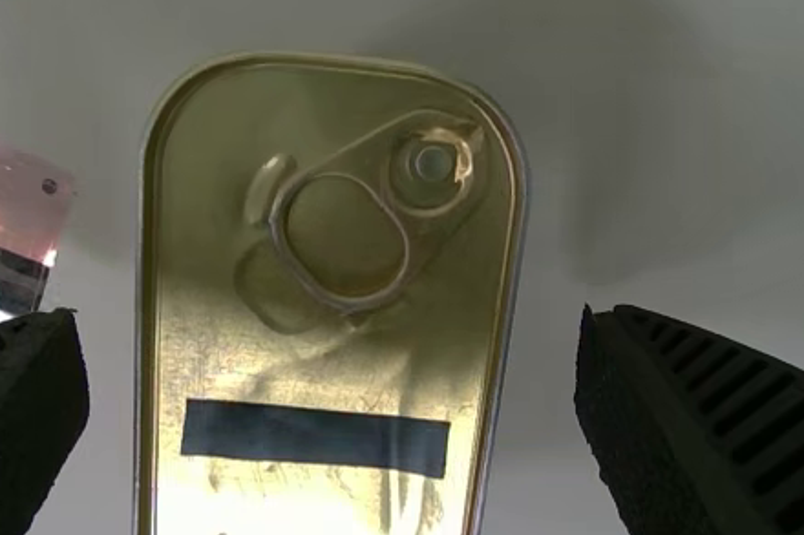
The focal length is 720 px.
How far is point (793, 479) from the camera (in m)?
0.07
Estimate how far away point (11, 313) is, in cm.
16.5
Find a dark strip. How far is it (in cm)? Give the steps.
Pixel: (313, 437)
Endpoints: (183, 426), (446, 449)
Apparent size = sqrt((446 - 183)**2 + (449 - 426)**2) = 264 px
Actual size ~ 4.2 cm
Distance = focal length * actual size / apparent size = 720 * 4.2 / 264 = 11.5 cm
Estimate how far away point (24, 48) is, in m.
0.15
